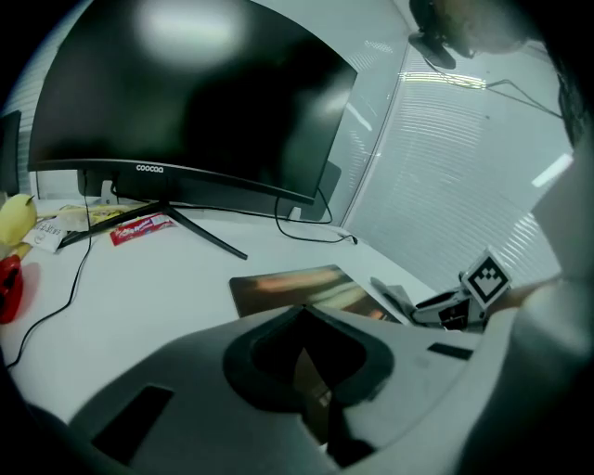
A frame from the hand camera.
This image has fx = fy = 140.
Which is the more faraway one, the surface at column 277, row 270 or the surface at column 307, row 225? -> the surface at column 307, row 225
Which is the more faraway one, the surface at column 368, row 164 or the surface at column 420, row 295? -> the surface at column 368, row 164
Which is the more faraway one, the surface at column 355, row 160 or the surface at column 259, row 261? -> the surface at column 355, row 160
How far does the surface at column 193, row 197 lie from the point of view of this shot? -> around 12.1 inches
